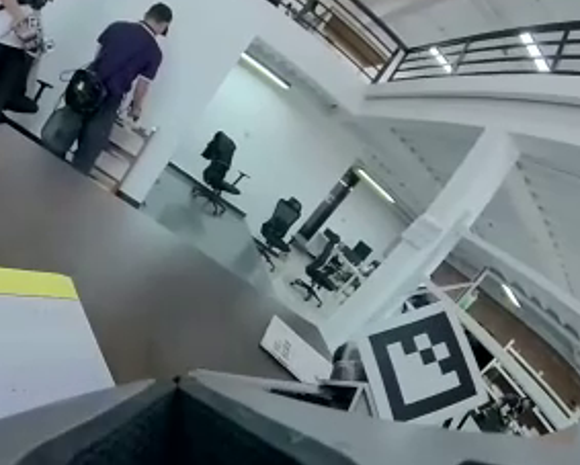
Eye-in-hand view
Q1. Tell me if the book located at column 9, row 347 is farther away than the spot at pixel column 347, row 138.
A1. No.

Q2. Which is closest to the camera between the spot at pixel column 115, row 15 and the spot at pixel column 195, row 144? Answer in a sentence.
A2. That would be the spot at pixel column 115, row 15.

Q3. Depth to the spot at pixel column 224, row 201, please. Tell me briefly.
A3. Around 5.25m.

Q4. distance from camera to the spot at pixel column 425, row 3? Tell me briefly.
A4. Approximately 4.28m.

Q5. Not the pixel distance, the real one: how far is the book located at column 9, row 347 from the spot at pixel column 240, row 74? Answer in a sentence.
A5. It's about 5.24m.

Q6. quick q: the spot at pixel column 240, row 74 under 4m from the cam?
A6. No.

Q7. How far from the camera would you say the spot at pixel column 298, row 115 is? Answer in a sentence.
A7. Its depth is about 5.25m.

